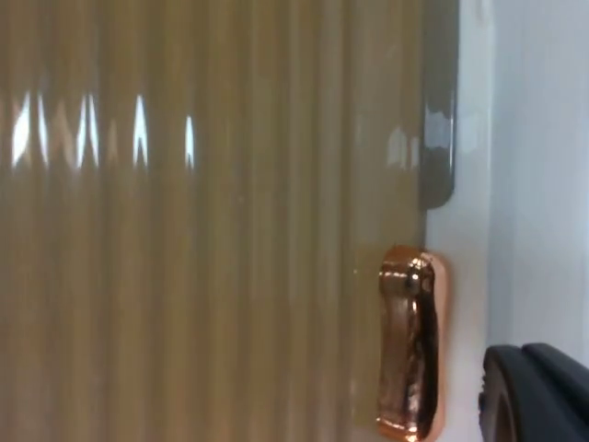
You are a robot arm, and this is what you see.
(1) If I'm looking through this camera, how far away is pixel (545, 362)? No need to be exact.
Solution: Approx. 11 centimeters
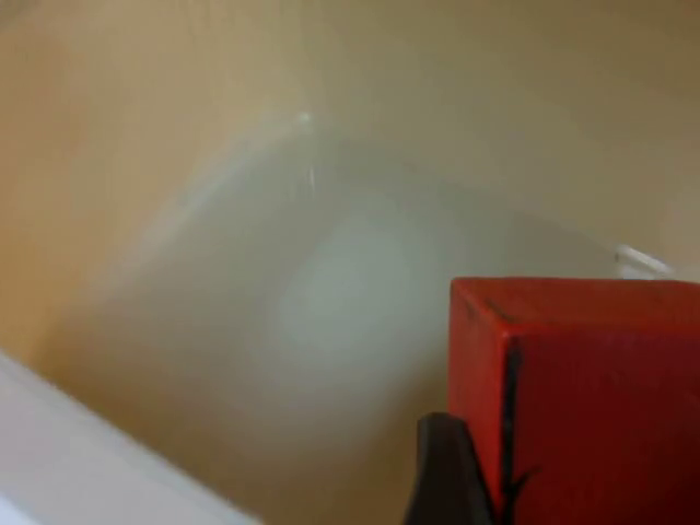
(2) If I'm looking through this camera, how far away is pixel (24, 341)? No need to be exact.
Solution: Approx. 28 centimeters
